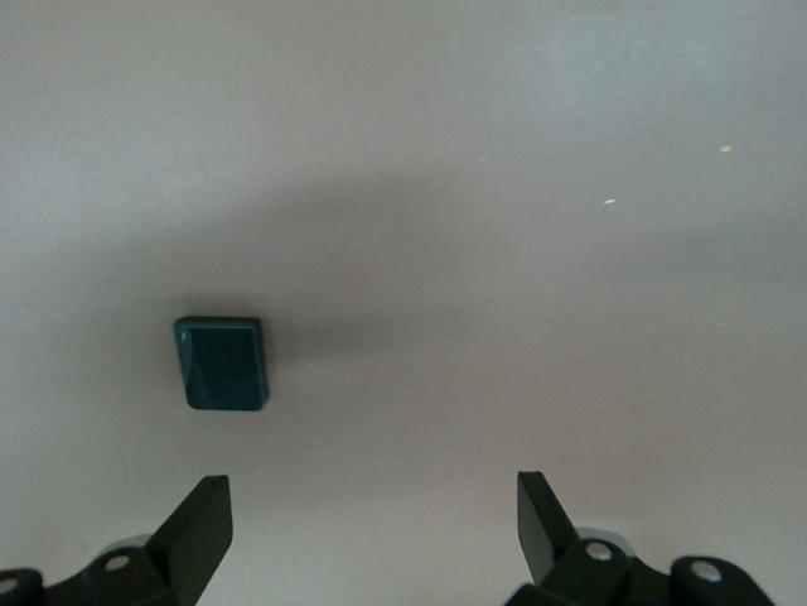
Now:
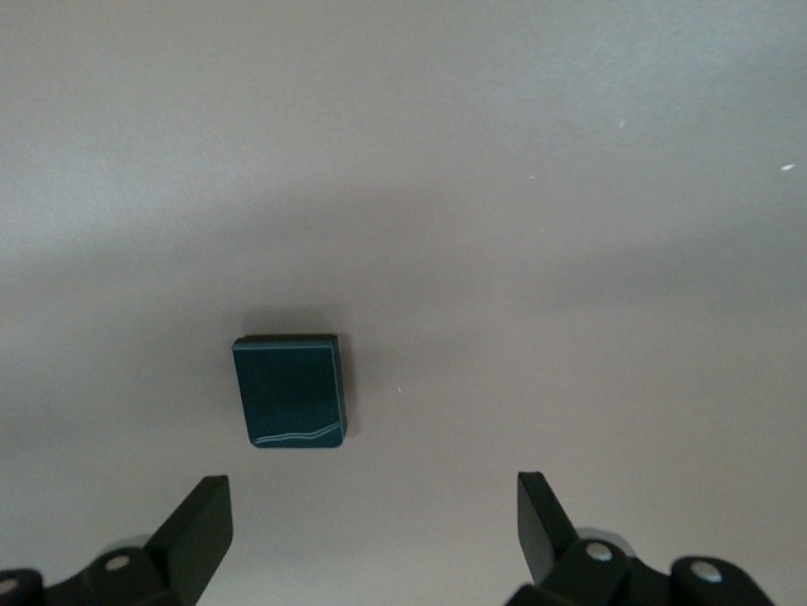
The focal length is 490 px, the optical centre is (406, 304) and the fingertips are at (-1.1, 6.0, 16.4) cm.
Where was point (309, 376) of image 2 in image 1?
[237, 352]
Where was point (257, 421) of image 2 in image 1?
[197, 388]
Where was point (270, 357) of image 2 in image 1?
[206, 335]
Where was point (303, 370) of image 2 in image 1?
[231, 346]
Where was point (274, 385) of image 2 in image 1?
[209, 359]
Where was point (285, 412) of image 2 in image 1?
[219, 381]
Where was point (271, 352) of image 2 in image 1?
[207, 331]
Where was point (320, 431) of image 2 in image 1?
[246, 397]
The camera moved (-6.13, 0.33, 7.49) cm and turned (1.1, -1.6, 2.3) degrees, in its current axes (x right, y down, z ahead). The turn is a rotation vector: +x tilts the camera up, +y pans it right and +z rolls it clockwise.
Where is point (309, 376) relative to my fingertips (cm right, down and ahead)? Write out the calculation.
Same point in image 1: (237, 352)
Lens distortion: small
With the camera's turn undone = (237, 352) rotated by (-1.1, 1.6, -2.3) degrees = (254, 367)
Parallax in x = 254 - 309 = -55 px
Pixels from centre = 254 - 406 = -152 px
Depth = (focal length × move right - pixels from centre × move ahead) / parallax = (490 × (-6.13) - (-152) × 7.49) / (-55) = (-3003.7 - (-1138.48)) / (-55) = -1865.22 / (-55) = 33.9 cm
Right of the camera = (x - centre x) × depth / focal length = (309 - 406) × 33.9 / 490 = -6.7 cm
Down from the camera = (y - centre y) × depth / focal length = (376 - 304) × 33.9 / 490 = 5.0 cm
From the fingertips = (right, down, depth) - fingertips = (-6.7, 5.0, 33.9) - (-1.1, 6.0, 16.4) = (-5.6, -1.0, 17.5) cm
If I closed now, would that point be between the fingertips? no
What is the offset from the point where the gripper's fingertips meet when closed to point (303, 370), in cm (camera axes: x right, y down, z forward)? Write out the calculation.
Same point in image 1: (231, 346)
Lens distortion: small
With the camera's turn undone = (231, 346) rotated by (-1.1, 1.6, -2.3) degrees = (248, 362)
Parallax in x = 248 - 303 = -55 px
Pixels from centre = 248 - 406 = -158 px
Depth = (focal length × move right - pixels from centre × move ahead) / parallax = (490 × (-6.13) - (-158) × 7.49) / (-55) = (-3003.7 - (-1183.42)) / (-55) = -1820.28 / (-55) = 33.1 cm
Right of the camera = (x - centre x) × depth / focal length = (303 - 406) × 33.1 / 490 = -7.0 cm
Down from the camera = (y - centre y) × depth / focal length = (370 - 304) × 33.1 / 490 = 4.5 cm
From the fingertips = (right, down, depth) - fingertips = (-7.0, 4.5, 33.1) - (-1.1, 6.0, 16.4) = (-5.9, -1.5, 16.7) cm
If I closed now, would that point be between the fingertips? no
